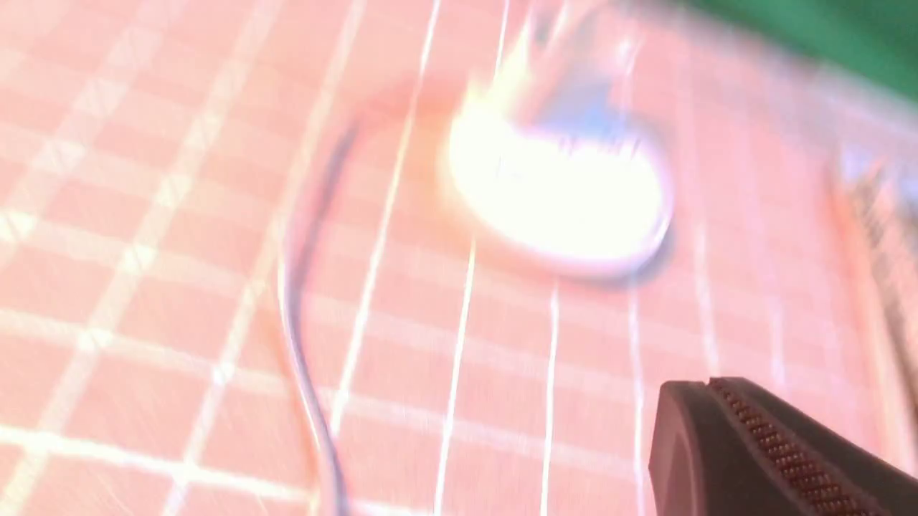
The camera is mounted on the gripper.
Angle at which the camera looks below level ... 54 deg
